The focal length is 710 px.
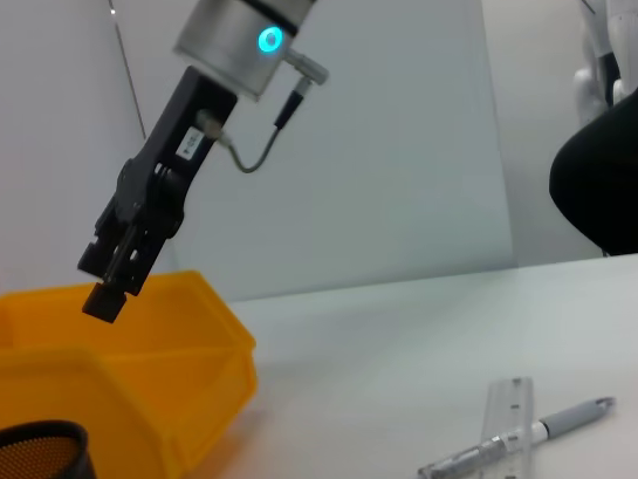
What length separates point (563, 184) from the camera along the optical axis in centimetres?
111.6

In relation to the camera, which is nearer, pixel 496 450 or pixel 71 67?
pixel 496 450

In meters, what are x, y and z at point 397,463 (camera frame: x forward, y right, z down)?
(0.445, 0.049, 0.139)

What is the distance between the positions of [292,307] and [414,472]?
387 mm

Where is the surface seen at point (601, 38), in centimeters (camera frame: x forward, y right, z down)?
(188.2, 72.8, -52.1)

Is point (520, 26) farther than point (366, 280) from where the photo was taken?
Yes

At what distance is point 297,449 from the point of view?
48.9cm

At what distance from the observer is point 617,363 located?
0.515m

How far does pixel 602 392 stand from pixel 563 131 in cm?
175.1

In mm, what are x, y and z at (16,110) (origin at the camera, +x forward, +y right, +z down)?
(643, -272, -116)

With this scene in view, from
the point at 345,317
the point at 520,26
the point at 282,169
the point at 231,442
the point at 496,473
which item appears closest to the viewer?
the point at 496,473

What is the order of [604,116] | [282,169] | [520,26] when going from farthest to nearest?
[520,26] > [604,116] > [282,169]

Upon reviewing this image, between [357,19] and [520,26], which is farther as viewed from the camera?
[520,26]

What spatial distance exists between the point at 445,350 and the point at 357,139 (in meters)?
0.286

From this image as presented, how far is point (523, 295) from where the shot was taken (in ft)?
2.258

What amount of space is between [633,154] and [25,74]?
2.710ft

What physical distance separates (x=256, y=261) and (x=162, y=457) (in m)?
0.457

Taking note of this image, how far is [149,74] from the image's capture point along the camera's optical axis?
825 mm

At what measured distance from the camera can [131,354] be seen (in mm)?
557

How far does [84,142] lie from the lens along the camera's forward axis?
73.7 centimetres

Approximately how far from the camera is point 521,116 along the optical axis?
2121mm

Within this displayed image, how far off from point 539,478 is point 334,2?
536 millimetres

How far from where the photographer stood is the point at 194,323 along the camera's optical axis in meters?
0.534
